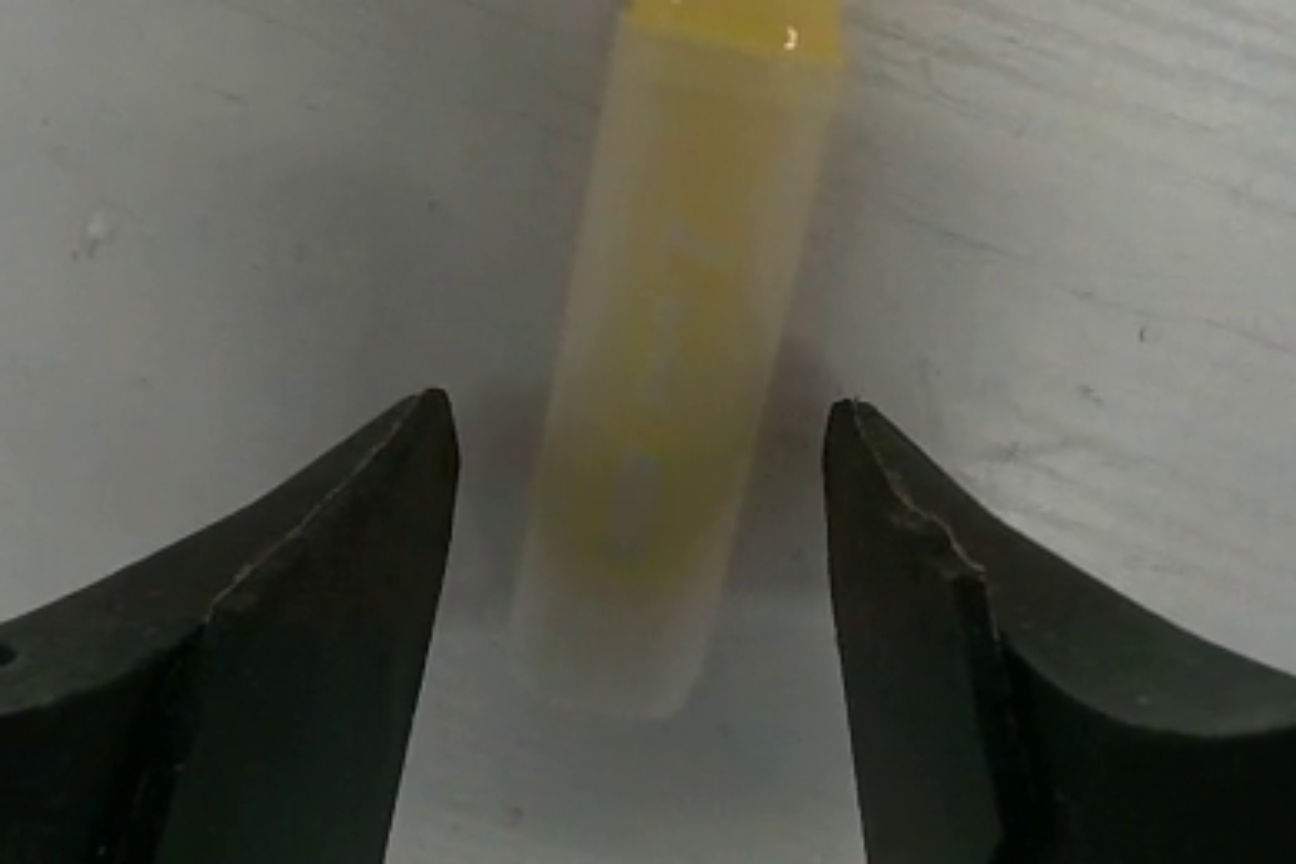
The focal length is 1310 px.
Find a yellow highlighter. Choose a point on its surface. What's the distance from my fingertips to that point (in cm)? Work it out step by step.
Where the fingertips would meet: pixel (636, 433), depth ≈ 14.9 cm
Yellow highlighter: pixel (726, 61), depth ≈ 13.2 cm
Ahead = object depth − fingertip depth = 13.2 − 14.9 = -1.7 cm
Right of the fingertips ≈ 1.0 cm
Down from the fingertips ≈ -4.0 cm
Total distance = √(ahead² + right² + down²) = √((-1.7)² + 1.0² + (-4.0)²) = 4.5 cm
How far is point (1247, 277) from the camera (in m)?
0.15
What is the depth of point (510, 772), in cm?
16.7
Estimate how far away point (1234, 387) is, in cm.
15.1
